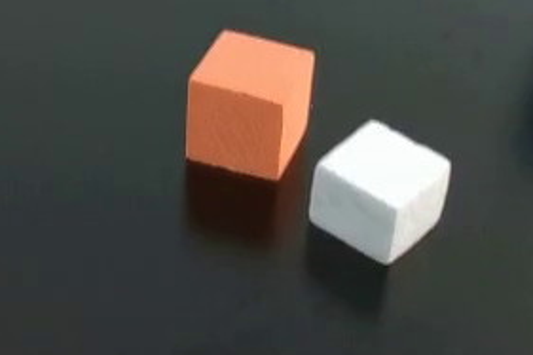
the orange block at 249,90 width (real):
47 millimetres
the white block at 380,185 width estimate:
46 millimetres
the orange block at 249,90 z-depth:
404 millimetres
